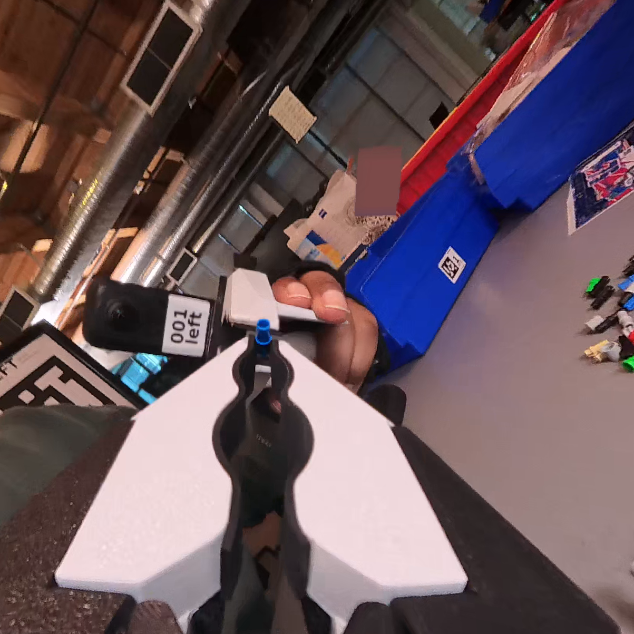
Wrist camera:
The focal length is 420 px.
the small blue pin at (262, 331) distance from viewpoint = 0.13 meters
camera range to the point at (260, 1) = 5.05 meters
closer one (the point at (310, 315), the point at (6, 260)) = the point at (310, 315)
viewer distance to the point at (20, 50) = 3.06 meters
